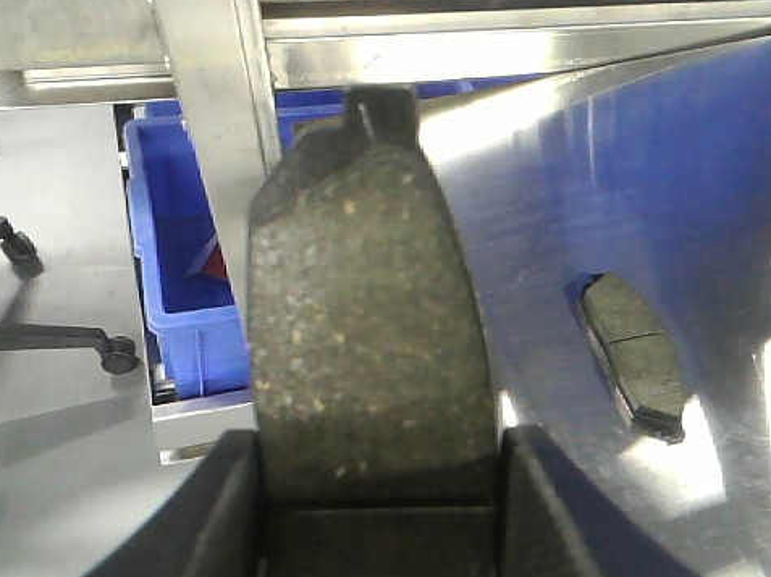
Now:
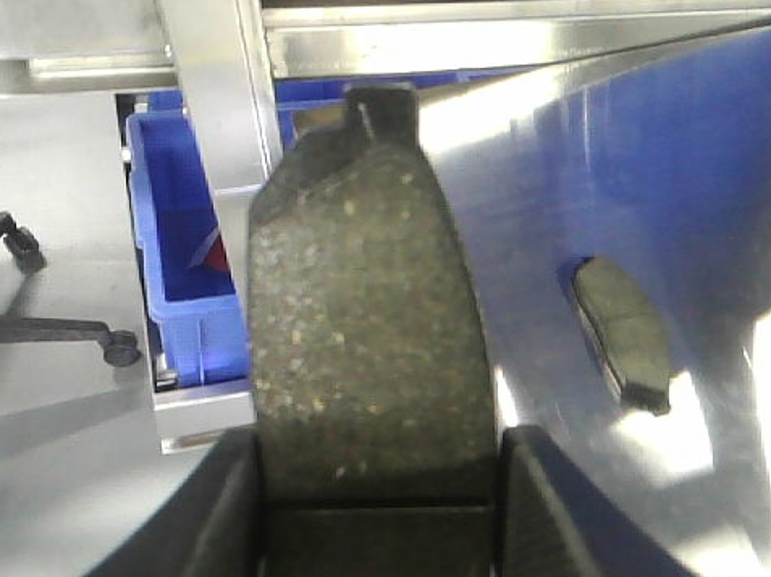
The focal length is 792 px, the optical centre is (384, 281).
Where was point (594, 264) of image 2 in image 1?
[603, 282]
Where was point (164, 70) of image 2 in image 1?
[162, 80]
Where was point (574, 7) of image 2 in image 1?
[579, 15]
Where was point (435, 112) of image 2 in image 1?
[438, 123]
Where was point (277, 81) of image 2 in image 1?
[277, 92]
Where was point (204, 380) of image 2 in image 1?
[203, 391]
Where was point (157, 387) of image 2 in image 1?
[155, 397]
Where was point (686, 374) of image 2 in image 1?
[697, 398]
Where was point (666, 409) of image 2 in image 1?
[680, 436]
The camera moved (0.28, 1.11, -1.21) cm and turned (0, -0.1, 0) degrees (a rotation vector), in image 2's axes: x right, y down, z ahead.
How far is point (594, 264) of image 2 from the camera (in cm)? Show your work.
Same point in image 1: (603, 282)
Lens distortion: small
Without the rotation = (603, 282) rotated by (0, 0.1, 0) degrees = (604, 282)
Shift in y = 282 − 264 = 18 px
Pixels from centre = 282 − 281 = 1 px
Depth = (focal length × move down − pixels from centre × move ahead) / shift = (792 × 1.11 − 1 × (-1.21)) / 18 = (879.12 − (-1.21)) / 18 = 880.33 / 18 = 48.9 cm
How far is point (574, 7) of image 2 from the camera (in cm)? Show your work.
Same point in image 1: (579, 15)
Lens distortion: small
Without the rotation = (579, 15) rotated by (0, 0.1, 0) degrees = (580, 15)
Shift in y = 15 − 7 = 8 px, too small to triangulate
Estimated depth ≈ 63.7 cm
